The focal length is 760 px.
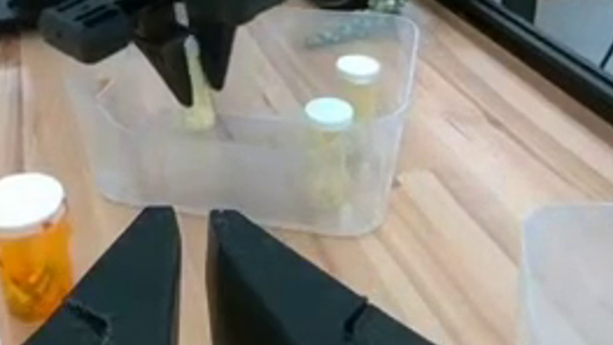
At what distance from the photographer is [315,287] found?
8.2 cm

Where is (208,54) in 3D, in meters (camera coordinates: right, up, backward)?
(-0.064, 0.076, -0.486)

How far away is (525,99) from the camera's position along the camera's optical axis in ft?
1.903

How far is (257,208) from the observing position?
44.6cm

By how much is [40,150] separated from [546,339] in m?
0.328

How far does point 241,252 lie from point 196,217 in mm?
365

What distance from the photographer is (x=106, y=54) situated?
0.403m

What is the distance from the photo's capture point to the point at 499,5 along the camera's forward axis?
26.46 inches

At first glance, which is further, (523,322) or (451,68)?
(451,68)

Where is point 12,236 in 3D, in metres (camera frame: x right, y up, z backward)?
(-0.138, -0.032, -0.341)

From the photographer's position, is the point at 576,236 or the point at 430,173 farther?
the point at 430,173

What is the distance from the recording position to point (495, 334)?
15.40 inches

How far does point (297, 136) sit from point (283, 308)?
0.338 m

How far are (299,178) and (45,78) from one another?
0.279 meters

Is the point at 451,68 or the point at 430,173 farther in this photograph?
the point at 451,68

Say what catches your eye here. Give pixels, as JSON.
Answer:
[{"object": "clear bin", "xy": [255, 157]}]

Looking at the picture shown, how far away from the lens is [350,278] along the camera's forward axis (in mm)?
418

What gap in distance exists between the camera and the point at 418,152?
52.0 centimetres
